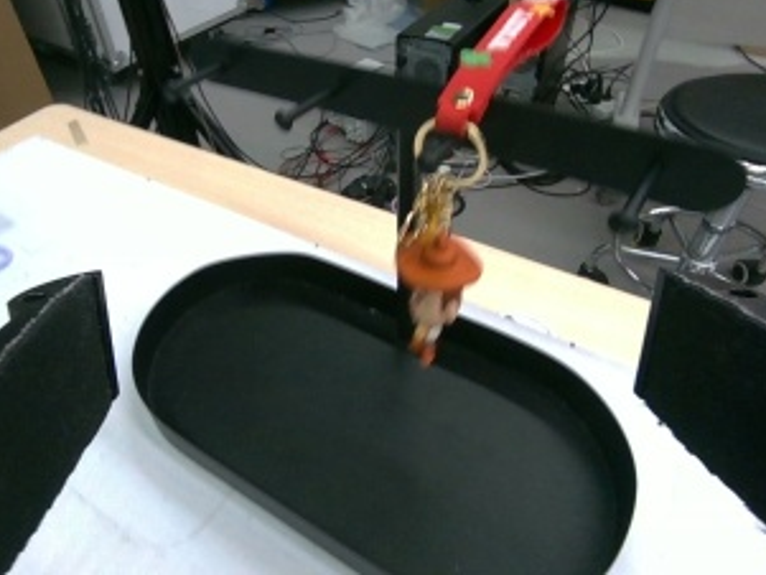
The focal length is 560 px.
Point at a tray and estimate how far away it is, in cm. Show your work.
Location: (449, 466)
Endpoints: (141, 334), (627, 531)
Apparent span = sqrt((627 - 141)^2 + (531 - 334)^2) = 524 px
Real span: about 29.1 cm
Distance from the camera = focal length * real span / apparent span = 560 * 29.1 / 524 = 31.1 cm
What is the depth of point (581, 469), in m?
0.29
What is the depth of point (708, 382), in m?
0.08
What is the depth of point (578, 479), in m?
0.29
